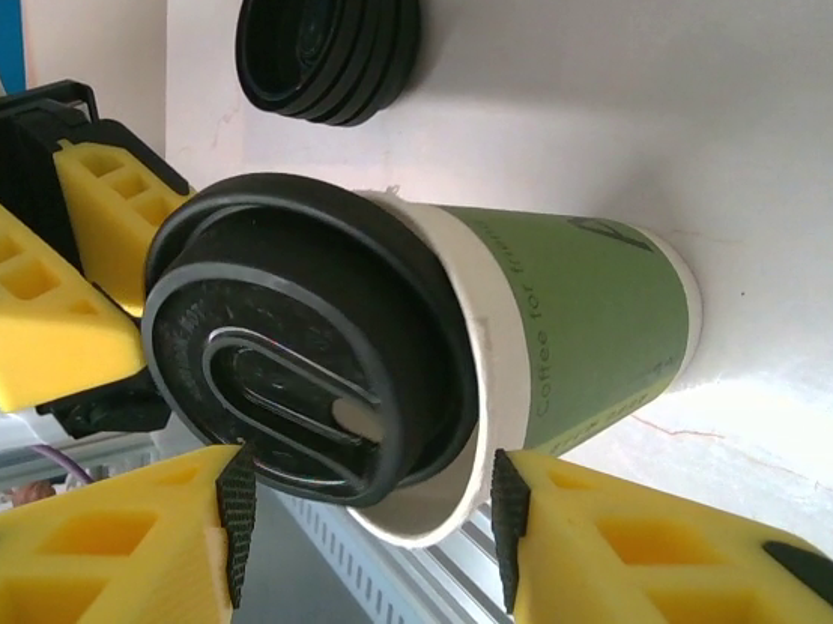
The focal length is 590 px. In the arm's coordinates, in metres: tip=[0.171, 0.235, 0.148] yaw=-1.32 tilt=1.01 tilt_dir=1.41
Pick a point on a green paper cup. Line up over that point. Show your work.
Green paper cup: pixel (581, 307)
Going straight down, the gripper lands at: (523, 426)
Error right in the picture ≈ -0.011 m, ignoring height (the point only appears right of the landing spot because of the viewpoint)
Error up in the picture ≈ 0.018 m
Picture right, in the arm's axes = (cos(yaw), sin(yaw)) = (cos(-1.32), sin(-1.32)) = (0.248, -0.969)
Picture up, in the arm's axes = (-sin(yaw), cos(yaw)) = (0.969, 0.248)
Move = error right × picture right + error up × picture up = -0.011 × (0.248, -0.969) + 0.018 × (0.969, 0.248) = (0.015, 0.015) m
Target = tip + move = (0.171, 0.235) + (0.015, 0.015) = (0.186, 0.250) m
Length of the move = √(0.015² + 0.015²) = 0.021 m
Already lined up (within 0.02 m)? 0.021 ≥ 0.02, so no
